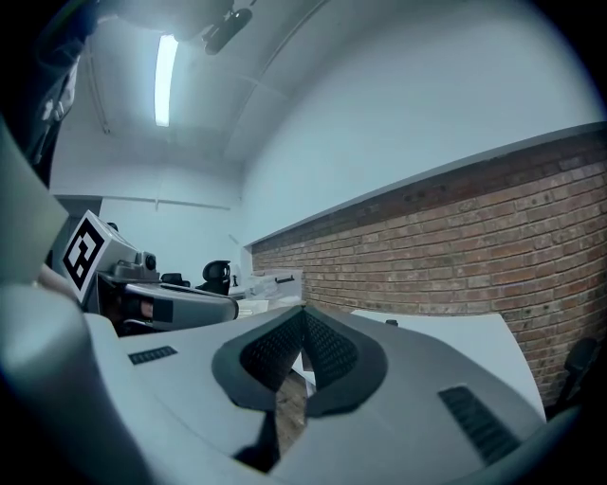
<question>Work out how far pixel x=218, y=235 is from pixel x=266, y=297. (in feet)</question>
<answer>~5.3 feet</answer>
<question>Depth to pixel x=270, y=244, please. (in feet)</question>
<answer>~6.0 feet</answer>
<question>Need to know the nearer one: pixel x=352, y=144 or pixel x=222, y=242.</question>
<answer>pixel x=352, y=144</answer>
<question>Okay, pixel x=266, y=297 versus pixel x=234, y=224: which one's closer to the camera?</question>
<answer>pixel x=266, y=297</answer>
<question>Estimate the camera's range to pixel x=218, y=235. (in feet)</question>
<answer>~7.2 feet</answer>
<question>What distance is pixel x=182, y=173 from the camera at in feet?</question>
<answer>~6.2 feet</answer>
